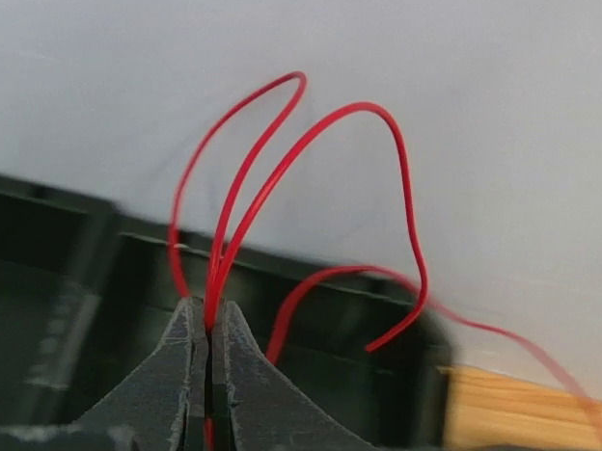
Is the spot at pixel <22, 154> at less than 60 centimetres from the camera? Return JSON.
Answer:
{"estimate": true}
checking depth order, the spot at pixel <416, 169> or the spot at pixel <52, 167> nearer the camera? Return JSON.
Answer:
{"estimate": "spot at pixel <416, 169>"}
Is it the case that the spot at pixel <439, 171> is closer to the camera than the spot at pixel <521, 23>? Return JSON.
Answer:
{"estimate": false}
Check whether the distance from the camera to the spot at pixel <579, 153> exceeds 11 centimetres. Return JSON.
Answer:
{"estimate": true}
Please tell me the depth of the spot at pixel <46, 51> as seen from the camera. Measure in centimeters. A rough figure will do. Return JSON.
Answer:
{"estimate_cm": 20}
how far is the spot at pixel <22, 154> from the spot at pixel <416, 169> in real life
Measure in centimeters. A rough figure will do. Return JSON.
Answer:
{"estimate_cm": 16}
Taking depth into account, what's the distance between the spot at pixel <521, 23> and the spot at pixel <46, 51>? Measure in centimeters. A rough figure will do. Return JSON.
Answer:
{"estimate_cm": 14}
